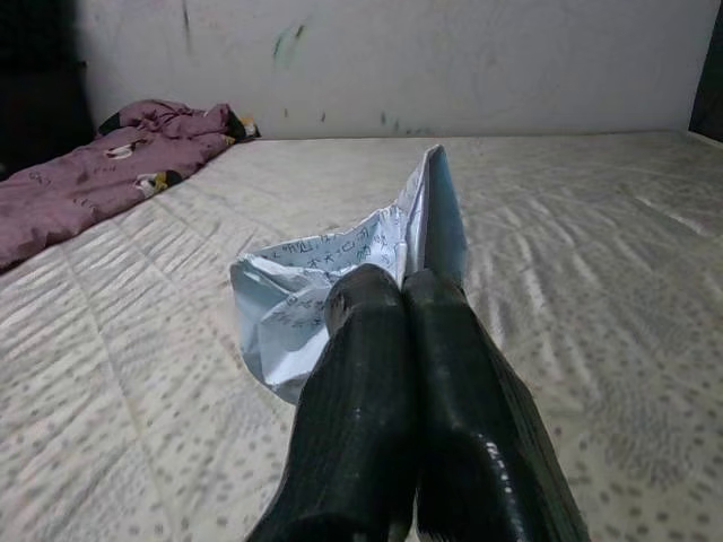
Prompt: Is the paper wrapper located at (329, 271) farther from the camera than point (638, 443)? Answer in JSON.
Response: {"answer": false}

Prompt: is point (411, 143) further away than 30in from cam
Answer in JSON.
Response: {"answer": true}

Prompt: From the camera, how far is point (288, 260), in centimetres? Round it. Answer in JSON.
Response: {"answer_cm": 15}

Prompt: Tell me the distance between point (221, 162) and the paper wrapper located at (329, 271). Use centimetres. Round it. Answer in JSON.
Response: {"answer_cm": 113}

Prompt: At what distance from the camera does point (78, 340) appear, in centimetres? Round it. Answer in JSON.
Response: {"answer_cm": 49}

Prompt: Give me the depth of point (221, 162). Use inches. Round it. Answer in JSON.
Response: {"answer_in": 47}

